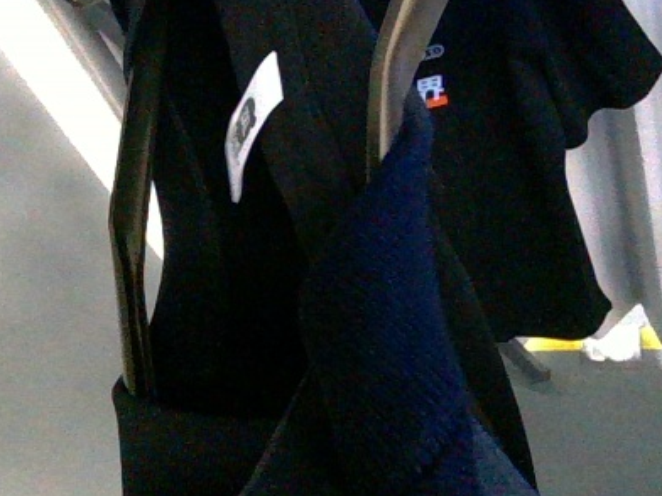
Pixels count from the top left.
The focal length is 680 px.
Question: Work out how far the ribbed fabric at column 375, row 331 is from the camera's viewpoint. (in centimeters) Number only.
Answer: 6.9

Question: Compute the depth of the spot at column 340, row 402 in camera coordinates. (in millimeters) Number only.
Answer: 70

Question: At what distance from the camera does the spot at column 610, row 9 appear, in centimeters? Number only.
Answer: 73.2

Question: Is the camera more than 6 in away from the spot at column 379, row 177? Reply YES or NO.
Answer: NO

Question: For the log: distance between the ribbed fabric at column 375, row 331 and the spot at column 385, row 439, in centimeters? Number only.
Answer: 1.1

